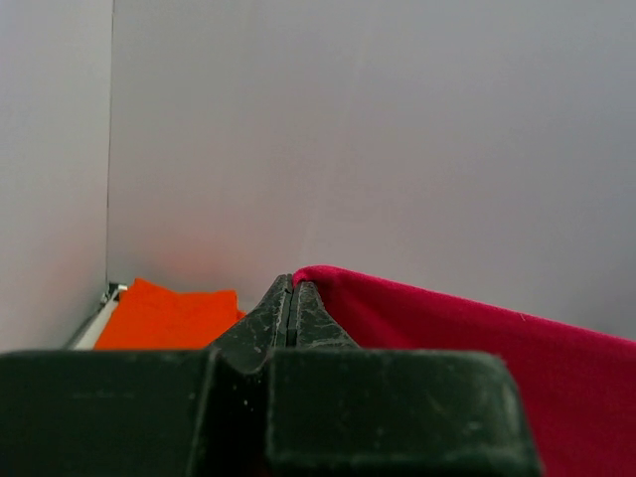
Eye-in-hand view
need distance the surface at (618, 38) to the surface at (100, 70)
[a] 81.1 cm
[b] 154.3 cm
a
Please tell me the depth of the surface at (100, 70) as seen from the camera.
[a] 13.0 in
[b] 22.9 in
b
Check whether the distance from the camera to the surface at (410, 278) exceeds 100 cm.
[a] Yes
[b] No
b
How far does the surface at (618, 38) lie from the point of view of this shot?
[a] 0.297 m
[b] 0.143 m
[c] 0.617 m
c
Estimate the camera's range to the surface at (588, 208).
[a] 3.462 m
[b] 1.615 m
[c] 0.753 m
c
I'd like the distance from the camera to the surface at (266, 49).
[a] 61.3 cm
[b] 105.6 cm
a
